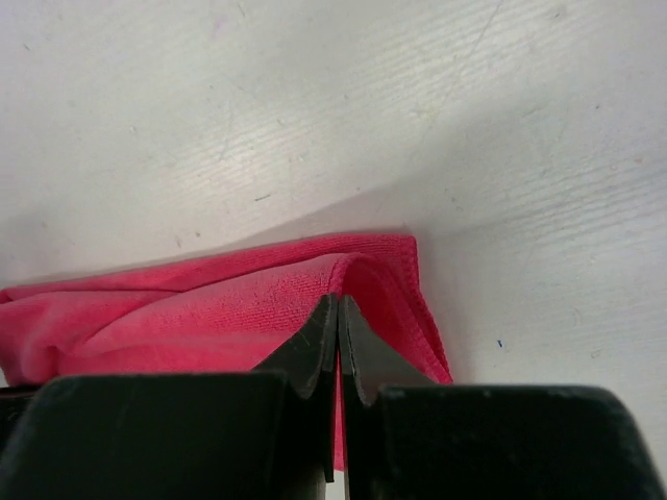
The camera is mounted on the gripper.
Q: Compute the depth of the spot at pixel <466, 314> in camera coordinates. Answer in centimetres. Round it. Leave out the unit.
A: 20
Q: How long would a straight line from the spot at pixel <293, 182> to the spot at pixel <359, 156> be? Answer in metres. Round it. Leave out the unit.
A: 0.04
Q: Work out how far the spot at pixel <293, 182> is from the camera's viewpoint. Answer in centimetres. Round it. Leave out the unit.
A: 21
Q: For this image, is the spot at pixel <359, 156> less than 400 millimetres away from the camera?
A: Yes
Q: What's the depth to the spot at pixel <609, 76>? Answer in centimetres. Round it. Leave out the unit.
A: 16
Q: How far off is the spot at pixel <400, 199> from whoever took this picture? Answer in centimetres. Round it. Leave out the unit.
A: 19
